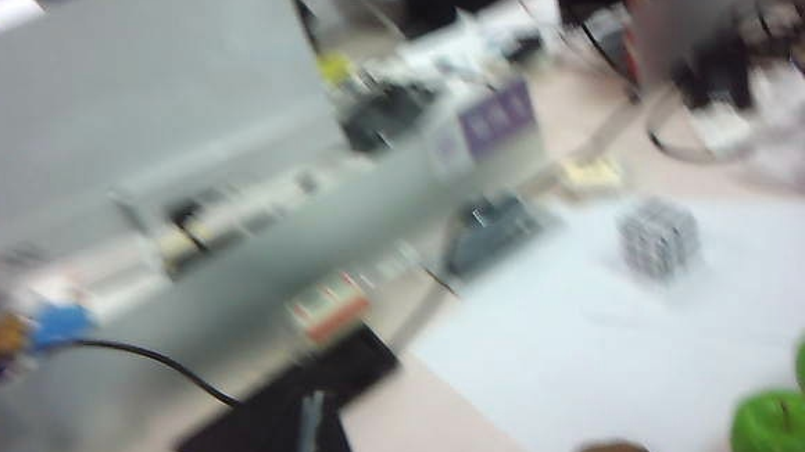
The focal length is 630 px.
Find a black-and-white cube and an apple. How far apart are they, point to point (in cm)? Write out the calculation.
Black-and-white cube: at (659, 237), depth ≈ 67.9 cm
Apple: at (770, 438), depth ≈ 46.4 cm
Difference in the image plane ≈ 12.0 cm
Depth difference = 67.9 - 46.4 = 21.5 cm
Straight-line distance = sqrt(difference in the image plane^2 + depth difference^2) = sqrt(12.0^2 + 21.5^2) = 24.6 cm
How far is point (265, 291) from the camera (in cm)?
78.5
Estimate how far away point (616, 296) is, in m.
0.708
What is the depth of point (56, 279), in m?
0.903
